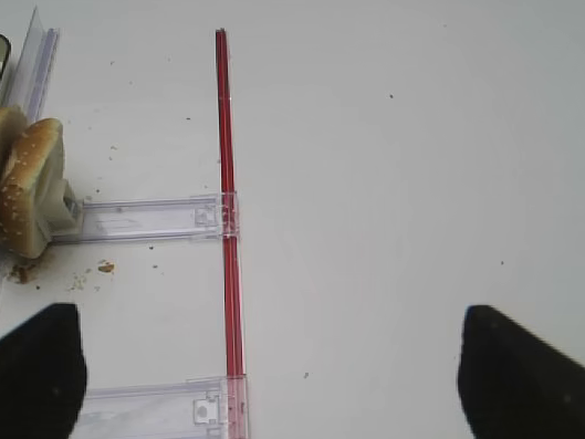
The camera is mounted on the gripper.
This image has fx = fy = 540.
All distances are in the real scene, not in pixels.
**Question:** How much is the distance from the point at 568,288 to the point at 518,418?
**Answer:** 33.3 centimetres.

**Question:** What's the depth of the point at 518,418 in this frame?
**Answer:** 9.8 centimetres.

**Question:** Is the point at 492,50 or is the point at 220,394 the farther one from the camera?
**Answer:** The point at 492,50.

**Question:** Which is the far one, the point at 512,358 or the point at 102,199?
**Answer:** The point at 102,199.

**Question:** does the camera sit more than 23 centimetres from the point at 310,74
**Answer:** Yes.

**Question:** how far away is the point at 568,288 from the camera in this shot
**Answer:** 39.2 centimetres.

